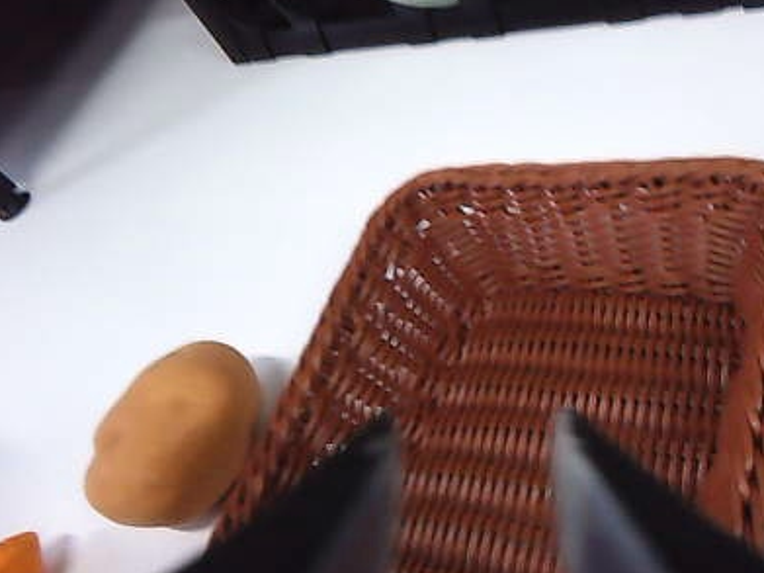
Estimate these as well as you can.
Relative to the gripper, the brown wicker basket at [634, 294] is on the right.
Relative to the gripper, the potato at [174, 437] is on the left.
